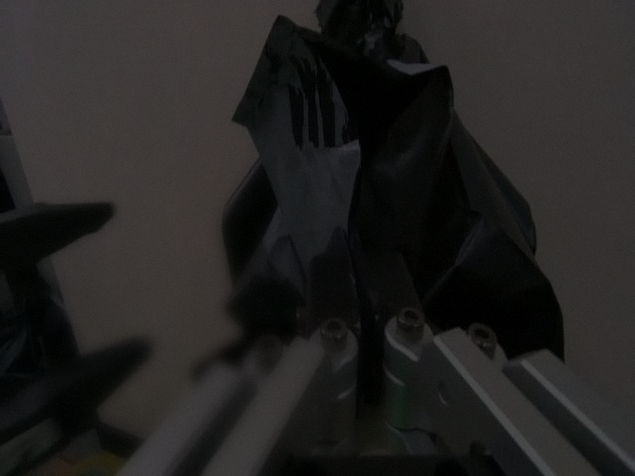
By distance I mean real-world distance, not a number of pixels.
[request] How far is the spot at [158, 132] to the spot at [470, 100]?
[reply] 0.367 metres
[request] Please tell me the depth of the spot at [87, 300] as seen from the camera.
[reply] 0.589 metres
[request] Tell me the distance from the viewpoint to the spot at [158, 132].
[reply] 0.417 metres
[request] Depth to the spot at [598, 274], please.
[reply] 0.279 metres
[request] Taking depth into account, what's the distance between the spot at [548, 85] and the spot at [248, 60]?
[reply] 0.279 metres
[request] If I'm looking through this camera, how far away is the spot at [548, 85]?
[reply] 0.257 metres
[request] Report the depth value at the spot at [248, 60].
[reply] 0.346 metres
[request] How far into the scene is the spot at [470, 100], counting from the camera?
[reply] 0.280 metres
